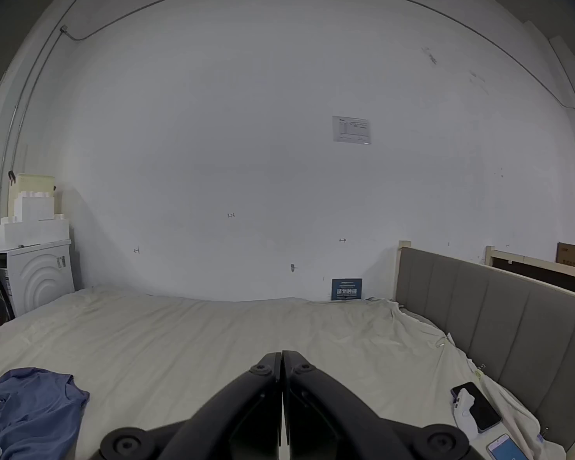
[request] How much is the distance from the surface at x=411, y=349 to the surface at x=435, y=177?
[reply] 1.065 m
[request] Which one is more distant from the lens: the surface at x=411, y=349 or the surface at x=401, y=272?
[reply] the surface at x=401, y=272
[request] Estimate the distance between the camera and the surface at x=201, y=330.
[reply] 0.741 m
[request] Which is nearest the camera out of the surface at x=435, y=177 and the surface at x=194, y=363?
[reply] the surface at x=194, y=363
